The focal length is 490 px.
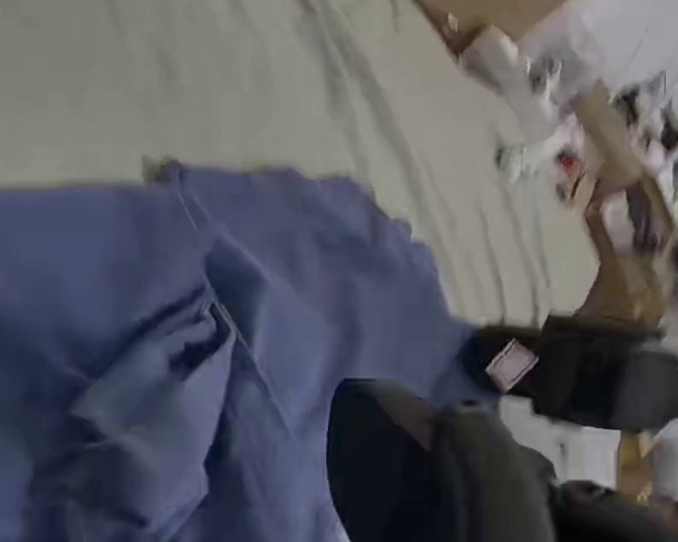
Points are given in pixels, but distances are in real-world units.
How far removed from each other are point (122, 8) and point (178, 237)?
15.6 centimetres

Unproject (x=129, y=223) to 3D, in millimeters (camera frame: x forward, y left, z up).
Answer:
(188, 86, 19)

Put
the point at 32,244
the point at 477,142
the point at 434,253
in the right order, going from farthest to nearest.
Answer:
the point at 477,142, the point at 434,253, the point at 32,244

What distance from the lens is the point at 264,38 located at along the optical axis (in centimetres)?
33.8

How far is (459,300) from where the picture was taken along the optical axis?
416mm

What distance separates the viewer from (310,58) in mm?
378

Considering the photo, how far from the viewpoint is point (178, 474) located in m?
0.15

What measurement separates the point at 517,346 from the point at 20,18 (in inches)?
11.93

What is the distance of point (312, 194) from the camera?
29.5 centimetres

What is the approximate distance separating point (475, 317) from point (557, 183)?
0.73m

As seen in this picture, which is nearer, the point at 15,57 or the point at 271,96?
the point at 15,57

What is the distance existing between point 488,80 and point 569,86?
21.37 inches

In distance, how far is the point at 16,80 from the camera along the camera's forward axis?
170mm

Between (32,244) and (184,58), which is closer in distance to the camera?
(32,244)

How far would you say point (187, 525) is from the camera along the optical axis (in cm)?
16.2

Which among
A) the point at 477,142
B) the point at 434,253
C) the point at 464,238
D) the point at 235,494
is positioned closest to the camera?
the point at 235,494

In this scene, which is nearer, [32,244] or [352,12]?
[32,244]

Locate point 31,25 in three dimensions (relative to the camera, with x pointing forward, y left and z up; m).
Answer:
(0.183, 0.147, 0.122)

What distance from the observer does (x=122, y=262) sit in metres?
0.18

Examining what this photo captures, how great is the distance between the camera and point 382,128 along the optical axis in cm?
42.1

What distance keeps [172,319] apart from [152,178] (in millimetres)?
73

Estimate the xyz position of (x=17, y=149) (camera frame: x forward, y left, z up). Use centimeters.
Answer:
(16.3, 13.0, 4.8)
